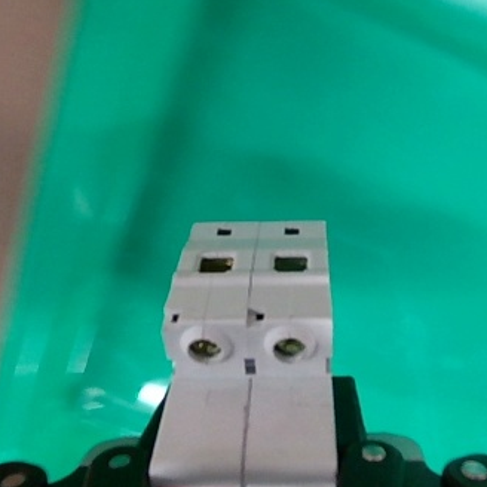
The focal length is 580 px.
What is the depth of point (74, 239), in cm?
19.4
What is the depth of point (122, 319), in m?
0.233
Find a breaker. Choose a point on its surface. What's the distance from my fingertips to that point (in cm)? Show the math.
Where the fingertips would meet: at (261, 407), depth ~ 16.4 cm
Breaker: at (244, 462), depth ~ 11.2 cm
Ahead = object depth - fingertip depth = 11.2 - 16.4 = -5.2 cm
Right of the fingertips ~ 0.0 cm
Down from the fingertips ~ -0.8 cm
Distance = sqrt(ahead**2 + right**2 + down**2) = sqrt((-5.2)**2 + 0.0**2 + (-0.8)**2) = 5.3 cm
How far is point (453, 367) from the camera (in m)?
0.232
